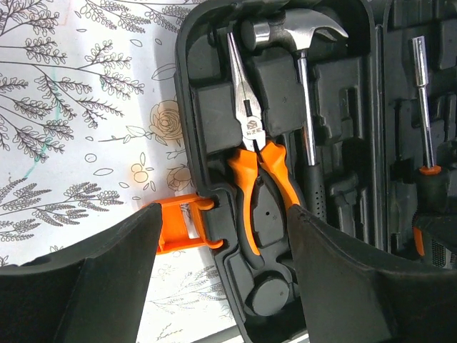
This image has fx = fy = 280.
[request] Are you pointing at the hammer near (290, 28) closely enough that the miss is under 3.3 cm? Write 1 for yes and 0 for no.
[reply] 0
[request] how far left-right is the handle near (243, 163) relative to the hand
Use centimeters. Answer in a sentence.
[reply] Laterally, the handle near (243, 163) lies away from the gripper tips by 1.3 cm to the right.
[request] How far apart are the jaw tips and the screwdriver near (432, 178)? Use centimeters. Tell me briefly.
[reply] Distance from the fingertips to the screwdriver near (432, 178): 17.7 cm.
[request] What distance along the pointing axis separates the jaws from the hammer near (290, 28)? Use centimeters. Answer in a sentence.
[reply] Ignoring sideways offset, the hammer near (290, 28) is ahead of the fingertips along the approach axis by 10.1 cm.
